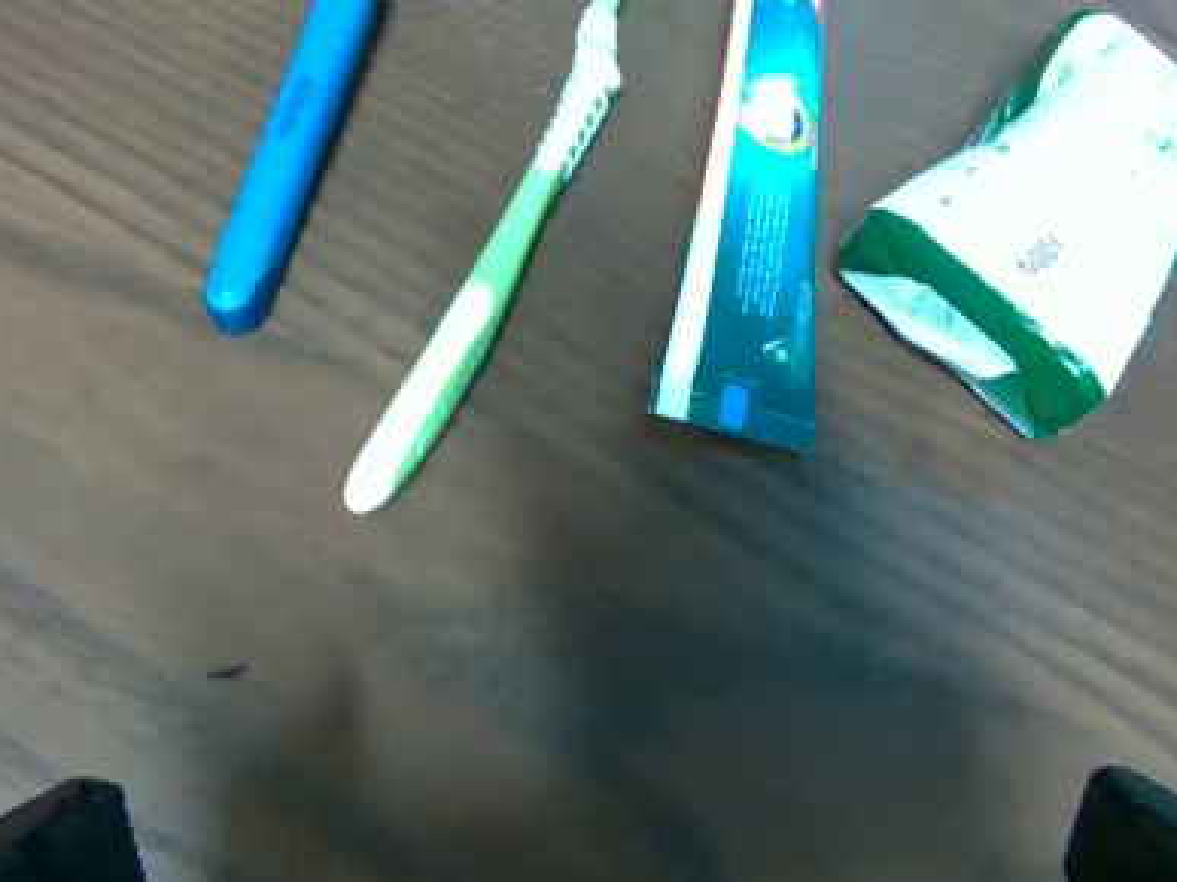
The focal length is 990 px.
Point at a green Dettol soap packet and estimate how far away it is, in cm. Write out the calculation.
Pixel: (1014, 256)
Endpoints: (970, 142), (1156, 293)
Size in pixels = √((1156 - 970)² + (293 - 142)²) = 240 px
Physical size ≈ 4.6 cm
Distance = focal length · physical size / size in pixels = 990 · 4.6 / 240 = 19.0 cm
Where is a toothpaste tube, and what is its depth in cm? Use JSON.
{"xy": [737, 372], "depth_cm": 19.1}
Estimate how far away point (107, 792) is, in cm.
9.2
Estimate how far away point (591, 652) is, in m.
0.17
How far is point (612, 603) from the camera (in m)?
0.18
